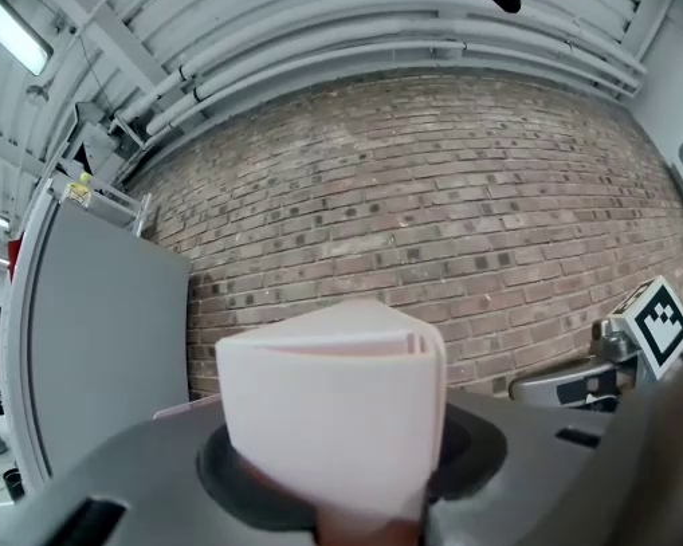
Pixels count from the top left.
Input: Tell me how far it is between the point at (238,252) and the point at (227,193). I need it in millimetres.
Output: Approx. 324 millimetres.
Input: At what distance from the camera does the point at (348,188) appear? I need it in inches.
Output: Approx. 26.7 inches.
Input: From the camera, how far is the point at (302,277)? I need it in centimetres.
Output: Approx. 62.8 centimetres.
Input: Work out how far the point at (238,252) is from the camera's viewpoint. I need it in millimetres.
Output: Approx. 711 millimetres.
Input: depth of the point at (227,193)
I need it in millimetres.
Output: Approx. 814 millimetres.
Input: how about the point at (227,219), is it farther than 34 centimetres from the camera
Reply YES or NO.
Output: YES.
